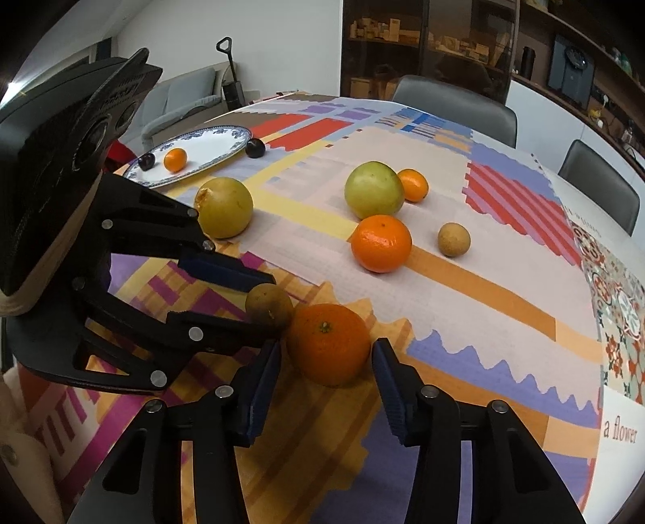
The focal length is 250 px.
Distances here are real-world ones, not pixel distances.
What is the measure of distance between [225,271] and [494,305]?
18.3cm

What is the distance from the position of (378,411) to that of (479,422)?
0.062 meters

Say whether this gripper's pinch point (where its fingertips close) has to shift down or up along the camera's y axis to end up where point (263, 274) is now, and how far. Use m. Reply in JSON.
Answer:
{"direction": "up", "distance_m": 0.038}

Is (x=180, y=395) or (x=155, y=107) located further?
(x=155, y=107)

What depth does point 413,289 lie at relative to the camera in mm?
162

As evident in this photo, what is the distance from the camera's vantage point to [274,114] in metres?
0.441

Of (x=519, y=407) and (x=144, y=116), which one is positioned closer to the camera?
(x=519, y=407)

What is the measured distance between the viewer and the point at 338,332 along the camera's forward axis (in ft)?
0.345

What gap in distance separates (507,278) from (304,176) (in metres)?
0.222

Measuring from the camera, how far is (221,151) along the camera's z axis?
299 mm

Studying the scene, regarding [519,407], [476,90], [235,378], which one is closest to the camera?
[235,378]

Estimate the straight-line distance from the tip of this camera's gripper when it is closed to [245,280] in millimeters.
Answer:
60

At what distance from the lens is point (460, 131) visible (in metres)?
0.442

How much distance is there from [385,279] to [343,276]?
29 mm

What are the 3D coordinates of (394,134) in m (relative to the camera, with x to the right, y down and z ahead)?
(0.115, -0.243, 0.360)

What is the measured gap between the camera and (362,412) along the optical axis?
0.114 meters

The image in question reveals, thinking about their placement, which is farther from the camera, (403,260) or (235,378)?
(403,260)

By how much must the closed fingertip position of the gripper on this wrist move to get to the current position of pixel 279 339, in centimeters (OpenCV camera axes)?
(-2.6, -0.3, 0.2)

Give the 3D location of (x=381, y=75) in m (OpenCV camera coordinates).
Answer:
(0.300, -1.095, 0.993)

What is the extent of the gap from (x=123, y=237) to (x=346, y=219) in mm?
165

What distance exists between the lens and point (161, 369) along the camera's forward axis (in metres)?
0.079

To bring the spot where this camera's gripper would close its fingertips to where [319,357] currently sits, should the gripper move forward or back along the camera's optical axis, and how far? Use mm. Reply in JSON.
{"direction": "back", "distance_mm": 27}

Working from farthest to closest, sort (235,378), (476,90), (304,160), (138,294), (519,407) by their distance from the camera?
1. (476,90)
2. (304,160)
3. (138,294)
4. (519,407)
5. (235,378)

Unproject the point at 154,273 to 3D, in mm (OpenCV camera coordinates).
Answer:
(-140, -4, 168)

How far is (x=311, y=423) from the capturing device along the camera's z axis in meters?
0.110

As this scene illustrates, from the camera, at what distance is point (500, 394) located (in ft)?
0.369

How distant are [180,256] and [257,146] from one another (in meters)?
0.223
